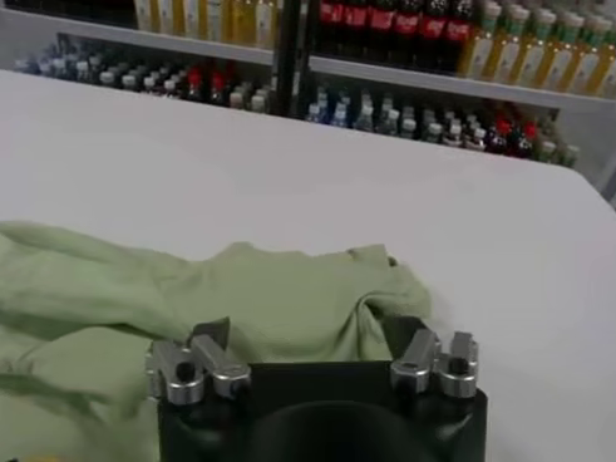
**Roughly how far is the point at <6, 136> from the point at <100, 209> in the actual scene (inches)? No need to be exact.**
The distance is about 7 in.

**nearer the camera? the point at <6, 136> or the point at <57, 197>**
The point at <57, 197> is nearer the lens.

**Give the depth of the point at <100, 209> relative to the camera. Report lengths in inches. No need to be exact.**
Somewhere near 14 in.

**Depth check: which is nearer the camera, the point at <358, 74> or the point at <595, 308>?**
The closer one is the point at <595, 308>.

**Judging from the image, how far is the point at <57, 197> from the point at <397, 196> (inches)? No need to be exact.**
They're about 13 in apart.

**please estimate depth for the point at <520, 68>
Report lengths in inches. No need to be exact.**
About 47 in.

**Estimate the distance between the camera and the point at <397, 196>. Report lengths in inches. No need to be exact.**
The point at <397, 196> sits about 17 in away.

